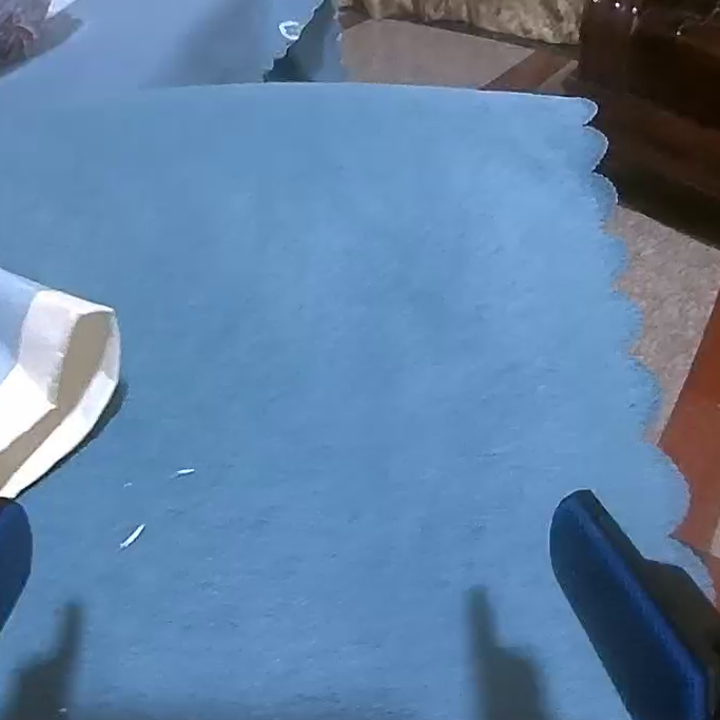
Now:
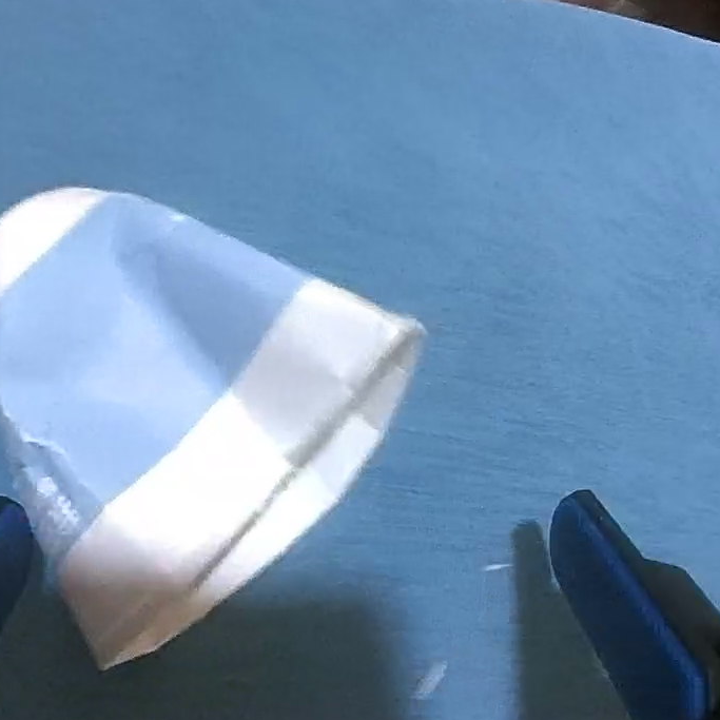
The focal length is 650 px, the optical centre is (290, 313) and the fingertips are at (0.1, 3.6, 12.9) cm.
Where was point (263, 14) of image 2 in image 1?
[144, 117]
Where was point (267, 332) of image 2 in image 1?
[22, 325]
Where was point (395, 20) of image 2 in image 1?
[243, 112]
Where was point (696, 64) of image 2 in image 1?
[471, 112]
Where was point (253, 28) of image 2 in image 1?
[127, 139]
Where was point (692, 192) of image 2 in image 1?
[432, 217]
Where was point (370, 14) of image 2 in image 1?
[224, 109]
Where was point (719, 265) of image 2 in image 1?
[435, 271]
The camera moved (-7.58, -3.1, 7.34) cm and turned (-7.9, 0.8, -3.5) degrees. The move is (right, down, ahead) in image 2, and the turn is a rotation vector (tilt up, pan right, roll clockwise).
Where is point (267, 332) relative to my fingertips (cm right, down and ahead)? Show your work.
In image 1: (22, 325)
Lens distortion: too large to triangulate
Depth by eye: about 11.2 cm
Right of the camera = (x - centre x) * depth / focal length = (267 - 290) * 11.2 / 650 = -0.4 cm
Down from the camera = (y - centre y) * depth / focal length = (332 - 313) * 11.2 / 650 = 0.3 cm
From the fingertips = (right, down, depth) - fingertips = (-0.4, 0.3, 11.2) - (0.1, 3.6, 12.9) = (-0.5, -3.3, -1.7) cm
Is that point where the fingertips would close? no
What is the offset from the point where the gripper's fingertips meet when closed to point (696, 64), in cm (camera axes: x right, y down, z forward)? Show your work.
In image 1: (471, 112)
Lens distortion: too large to triangulate
Depth by eye: about 22.2 cm
Right of the camera: about 17.3 cm
Down from the camera: about -10.6 cm
From the fingertips = (right, down, depth) - fingertips = (17.3, -10.6, 22.2) - (0.1, 3.6, 12.9) = (17.2, -14.2, 9.3) cm
Is that point where the fingertips would close? no
